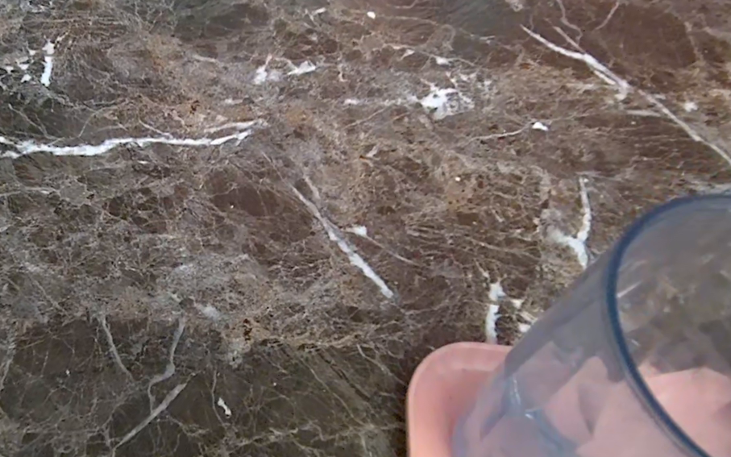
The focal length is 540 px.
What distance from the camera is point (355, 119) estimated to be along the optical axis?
1.224ft

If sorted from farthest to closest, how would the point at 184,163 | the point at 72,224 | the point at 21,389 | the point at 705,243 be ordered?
the point at 184,163, the point at 72,224, the point at 21,389, the point at 705,243

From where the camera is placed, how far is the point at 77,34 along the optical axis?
1.192 feet

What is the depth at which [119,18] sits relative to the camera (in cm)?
37.8

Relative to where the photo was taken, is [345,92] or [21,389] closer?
[21,389]

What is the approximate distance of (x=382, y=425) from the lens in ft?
0.904

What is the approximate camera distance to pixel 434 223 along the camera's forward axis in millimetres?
345

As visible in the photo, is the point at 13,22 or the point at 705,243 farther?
the point at 13,22

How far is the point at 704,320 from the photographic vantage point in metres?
0.213

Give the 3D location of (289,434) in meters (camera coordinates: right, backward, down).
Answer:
(-0.038, -0.261, 0.095)

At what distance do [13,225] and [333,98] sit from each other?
0.717 feet

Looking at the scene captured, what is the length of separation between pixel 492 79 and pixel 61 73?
292mm

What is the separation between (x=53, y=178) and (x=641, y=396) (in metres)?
0.302

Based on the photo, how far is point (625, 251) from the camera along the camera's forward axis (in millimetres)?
174

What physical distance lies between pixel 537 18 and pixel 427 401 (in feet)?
0.952

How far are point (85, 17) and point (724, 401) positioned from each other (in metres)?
0.405

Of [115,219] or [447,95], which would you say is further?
[447,95]

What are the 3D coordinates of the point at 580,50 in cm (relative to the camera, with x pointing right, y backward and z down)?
(13.6, -44.5, -11.1)

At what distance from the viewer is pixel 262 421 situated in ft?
0.857

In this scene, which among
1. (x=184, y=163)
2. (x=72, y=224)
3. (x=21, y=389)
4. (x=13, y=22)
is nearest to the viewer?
(x=21, y=389)

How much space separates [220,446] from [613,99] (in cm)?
33.1

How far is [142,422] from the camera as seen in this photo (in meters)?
0.244

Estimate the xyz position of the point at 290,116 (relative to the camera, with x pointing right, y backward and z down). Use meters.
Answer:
(-0.052, -0.364, -0.068)
